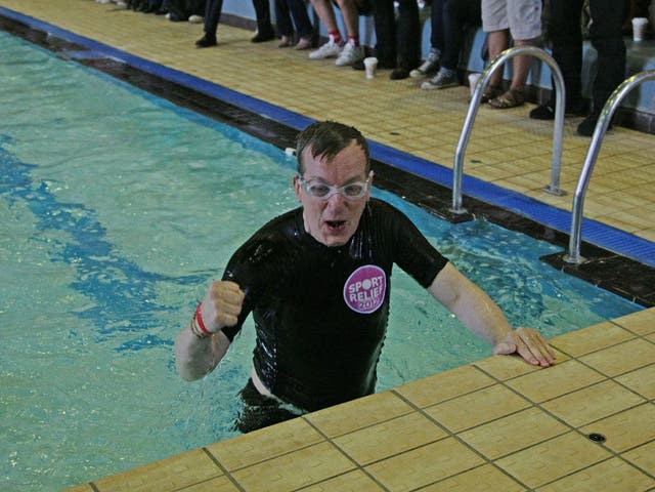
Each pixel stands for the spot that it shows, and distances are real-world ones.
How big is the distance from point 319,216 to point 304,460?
70 centimetres

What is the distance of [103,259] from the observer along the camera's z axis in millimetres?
5164

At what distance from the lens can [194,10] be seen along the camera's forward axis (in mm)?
12562

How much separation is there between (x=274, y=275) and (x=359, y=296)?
0.82 ft

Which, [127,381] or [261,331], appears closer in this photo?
[261,331]

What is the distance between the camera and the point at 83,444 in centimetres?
363

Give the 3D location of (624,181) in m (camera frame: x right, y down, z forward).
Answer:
(1.74, -0.37, 5.62)

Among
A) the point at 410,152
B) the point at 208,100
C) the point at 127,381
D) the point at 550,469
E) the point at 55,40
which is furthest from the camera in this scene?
the point at 55,40

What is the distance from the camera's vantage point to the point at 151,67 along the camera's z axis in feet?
30.4

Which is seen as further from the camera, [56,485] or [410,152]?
[410,152]

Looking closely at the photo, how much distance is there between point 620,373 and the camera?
2.63 metres

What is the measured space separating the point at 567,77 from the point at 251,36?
5.24 m

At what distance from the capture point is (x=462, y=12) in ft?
26.2

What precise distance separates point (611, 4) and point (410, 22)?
2406mm

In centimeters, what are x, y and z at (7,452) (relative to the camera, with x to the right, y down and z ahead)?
(-119, 76, 356)

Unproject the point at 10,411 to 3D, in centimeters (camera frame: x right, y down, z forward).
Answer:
(-126, 66, 382)

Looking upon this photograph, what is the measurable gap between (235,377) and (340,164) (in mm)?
1835

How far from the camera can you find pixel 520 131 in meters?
6.82

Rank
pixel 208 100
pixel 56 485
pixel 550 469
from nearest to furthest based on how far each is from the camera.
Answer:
pixel 550 469, pixel 56 485, pixel 208 100

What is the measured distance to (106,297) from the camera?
477 cm

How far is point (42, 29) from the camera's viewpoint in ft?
38.1

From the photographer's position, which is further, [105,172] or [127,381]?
[105,172]

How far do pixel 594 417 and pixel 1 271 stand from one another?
3.56 meters
